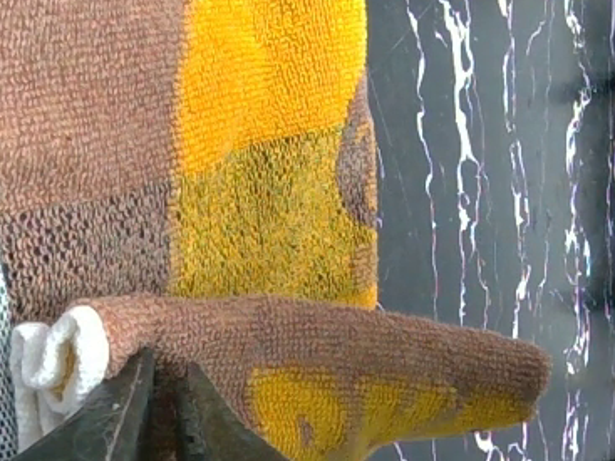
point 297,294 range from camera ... 7.4 in
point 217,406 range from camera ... 4.5 in
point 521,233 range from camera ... 15.0 in
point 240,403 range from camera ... 6.0 in
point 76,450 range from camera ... 3.6 in
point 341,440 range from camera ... 6.5 in
